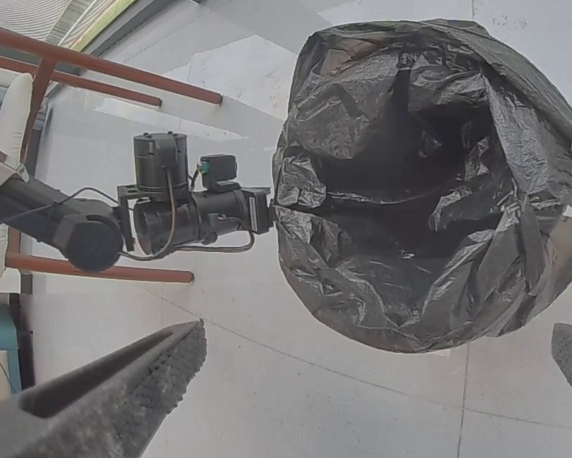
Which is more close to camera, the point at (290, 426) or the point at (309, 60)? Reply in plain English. The point at (309, 60) is in front.
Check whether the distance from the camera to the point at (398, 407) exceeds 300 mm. yes
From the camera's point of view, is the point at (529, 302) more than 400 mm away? no
